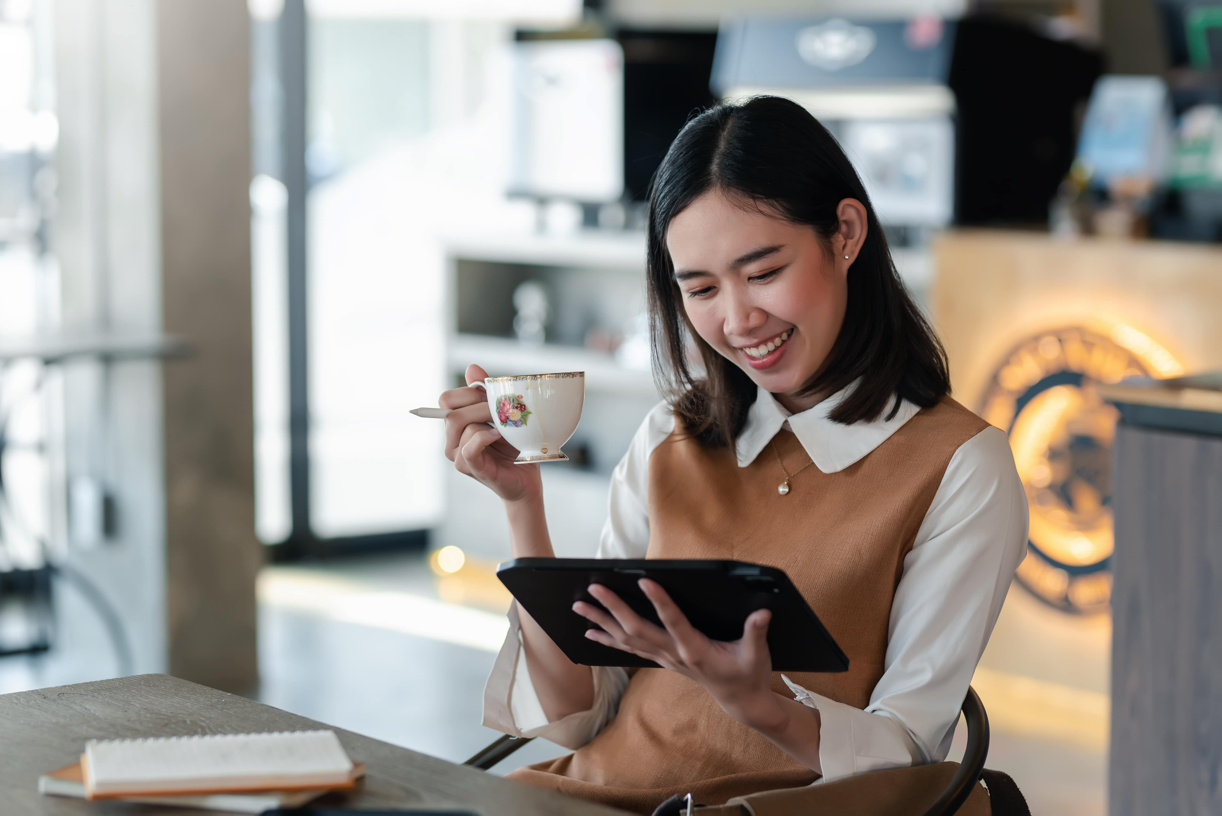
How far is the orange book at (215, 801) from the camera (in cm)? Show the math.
Endpoints: (40, 777), (304, 803)
True size ≈ 20.5 cm
Size in the image = √((304 − 40)² + (803 − 777)²) = 265 px
Focal length ≈ 1440 px
Distance = focal length × true size / size in the image = 1440 × 20.5 / 265 = 111.4 cm
